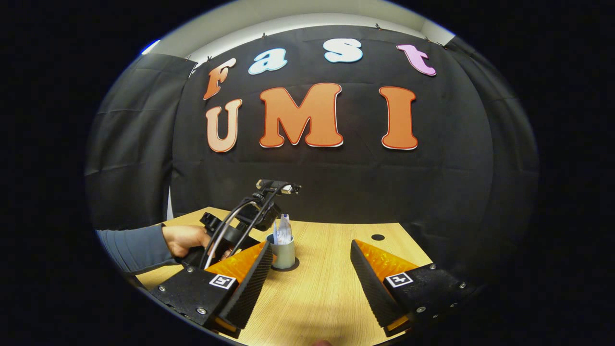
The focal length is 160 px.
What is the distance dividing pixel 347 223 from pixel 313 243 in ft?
0.735

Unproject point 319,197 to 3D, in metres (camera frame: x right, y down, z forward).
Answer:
(0.042, 0.095, 0.634)

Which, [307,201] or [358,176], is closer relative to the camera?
[358,176]

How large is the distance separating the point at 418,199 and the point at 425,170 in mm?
142

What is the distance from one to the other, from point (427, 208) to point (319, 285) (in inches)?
22.50

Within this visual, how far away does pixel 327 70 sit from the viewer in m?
0.502

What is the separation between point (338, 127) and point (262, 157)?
1.181 ft

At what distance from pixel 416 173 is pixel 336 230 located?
41.4cm

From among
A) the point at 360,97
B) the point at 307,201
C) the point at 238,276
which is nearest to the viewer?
the point at 238,276

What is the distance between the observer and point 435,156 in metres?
0.464

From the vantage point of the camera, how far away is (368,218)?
0.607 metres

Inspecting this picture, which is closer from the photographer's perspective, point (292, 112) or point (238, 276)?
point (238, 276)

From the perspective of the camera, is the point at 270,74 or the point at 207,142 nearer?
the point at 270,74

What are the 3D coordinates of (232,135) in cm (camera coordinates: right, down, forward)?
(-38.4, -23.5, 67.5)

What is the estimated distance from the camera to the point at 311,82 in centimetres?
53.3

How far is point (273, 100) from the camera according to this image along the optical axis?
585 mm

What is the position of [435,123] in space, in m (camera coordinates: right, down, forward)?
(0.513, -0.250, 0.431)

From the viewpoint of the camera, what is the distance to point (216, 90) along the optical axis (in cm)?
65.3

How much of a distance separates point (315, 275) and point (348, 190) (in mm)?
387

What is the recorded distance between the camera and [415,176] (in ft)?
1.676

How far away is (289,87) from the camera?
0.558m

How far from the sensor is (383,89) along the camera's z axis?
46.2 cm

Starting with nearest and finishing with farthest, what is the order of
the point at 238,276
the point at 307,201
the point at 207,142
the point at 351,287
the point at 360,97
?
the point at 238,276
the point at 351,287
the point at 360,97
the point at 307,201
the point at 207,142
